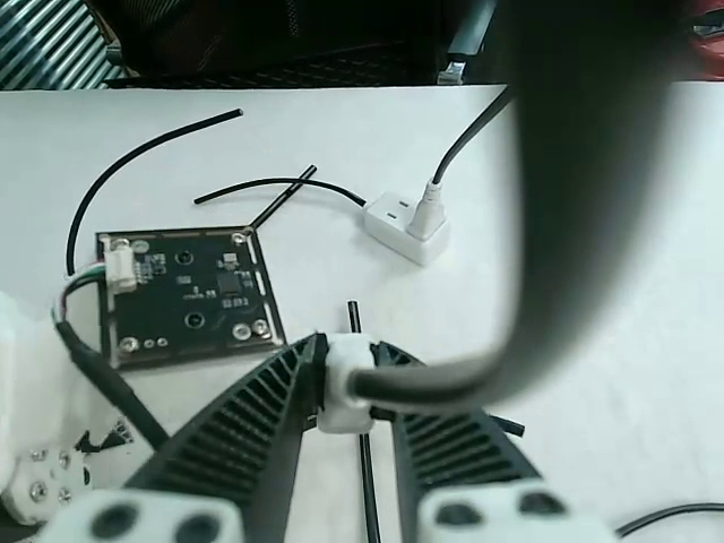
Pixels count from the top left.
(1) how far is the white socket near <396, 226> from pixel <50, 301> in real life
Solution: approximately 0.220 meters
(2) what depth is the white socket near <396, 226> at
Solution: approximately 0.311 meters
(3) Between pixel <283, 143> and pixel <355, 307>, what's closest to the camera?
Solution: pixel <355, 307>
